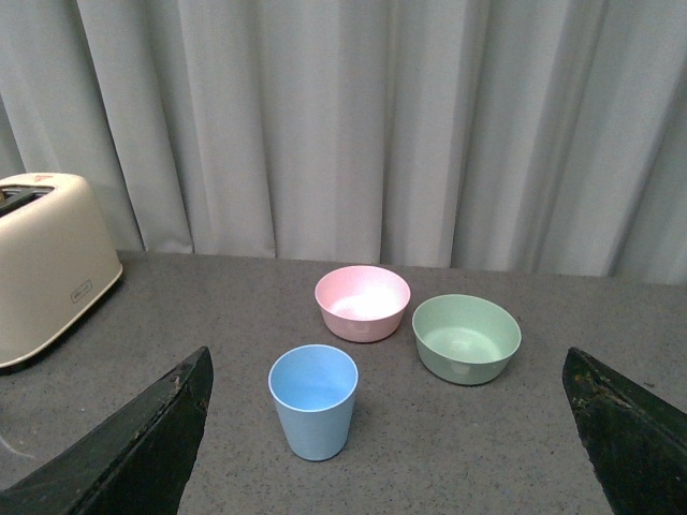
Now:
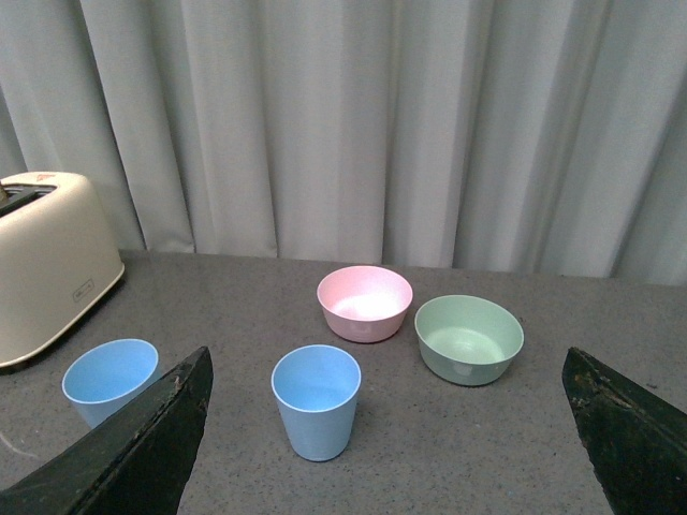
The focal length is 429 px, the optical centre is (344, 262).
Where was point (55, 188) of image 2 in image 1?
[53, 189]
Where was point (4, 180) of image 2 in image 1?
[2, 181]
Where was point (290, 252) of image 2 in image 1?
[288, 252]
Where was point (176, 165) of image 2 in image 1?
[174, 166]
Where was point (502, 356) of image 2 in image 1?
[500, 355]
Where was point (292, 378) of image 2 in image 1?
[289, 378]
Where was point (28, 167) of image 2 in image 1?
[26, 168]
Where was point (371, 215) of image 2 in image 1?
[369, 215]
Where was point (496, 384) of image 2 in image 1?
[494, 383]
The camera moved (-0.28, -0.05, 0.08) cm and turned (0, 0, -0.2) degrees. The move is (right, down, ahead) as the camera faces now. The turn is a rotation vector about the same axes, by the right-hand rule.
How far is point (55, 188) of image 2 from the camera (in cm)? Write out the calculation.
Match in image 1: (53, 189)
Lens distortion: small
Without the rotation = (53, 189) rotated by (0, 0, 0.2) degrees = (53, 188)
Disparity in x = 53 - 55 = -2 px, too small to triangulate
Depth ~ 53.7 cm
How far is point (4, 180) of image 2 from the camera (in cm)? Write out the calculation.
Match in image 1: (2, 181)
Lens distortion: small
Without the rotation = (2, 181) rotated by (0, 0, 0.2) degrees = (2, 180)
Disparity in x = 2 - 4 = -2 px, too small to triangulate
Depth ~ 56.2 cm
